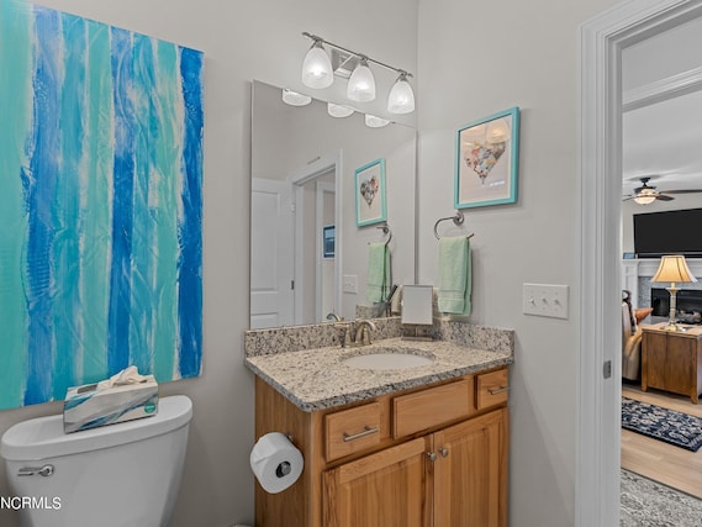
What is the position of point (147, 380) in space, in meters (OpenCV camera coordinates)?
(-0.62, 0.36, 1.19)

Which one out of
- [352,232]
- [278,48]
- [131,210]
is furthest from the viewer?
[352,232]

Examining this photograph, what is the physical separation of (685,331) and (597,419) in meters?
3.27

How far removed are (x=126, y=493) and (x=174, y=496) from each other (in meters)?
0.15

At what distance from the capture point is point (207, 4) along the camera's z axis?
1.42 m

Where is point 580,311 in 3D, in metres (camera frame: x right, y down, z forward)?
(0.79, 0.16, 1.35)

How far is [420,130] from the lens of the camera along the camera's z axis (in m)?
2.01

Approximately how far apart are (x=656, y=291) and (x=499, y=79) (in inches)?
311

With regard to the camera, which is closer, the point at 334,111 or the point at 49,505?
the point at 49,505

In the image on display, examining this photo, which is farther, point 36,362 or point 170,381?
point 170,381

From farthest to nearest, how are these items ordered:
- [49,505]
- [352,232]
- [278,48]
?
[352,232] → [278,48] → [49,505]

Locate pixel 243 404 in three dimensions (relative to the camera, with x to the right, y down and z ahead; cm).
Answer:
(-41, 53, 147)

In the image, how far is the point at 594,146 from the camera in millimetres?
1323

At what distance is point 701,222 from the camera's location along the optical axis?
6.75 metres

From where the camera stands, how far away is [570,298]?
138cm

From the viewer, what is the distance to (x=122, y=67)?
124 cm

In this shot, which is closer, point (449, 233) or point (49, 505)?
point (49, 505)

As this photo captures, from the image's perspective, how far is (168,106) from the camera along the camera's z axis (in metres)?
1.32

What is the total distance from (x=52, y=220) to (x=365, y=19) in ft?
5.13

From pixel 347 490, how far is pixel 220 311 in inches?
29.1

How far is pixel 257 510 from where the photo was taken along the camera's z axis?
146 centimetres

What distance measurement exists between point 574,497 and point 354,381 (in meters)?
0.90

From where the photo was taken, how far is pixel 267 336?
152cm
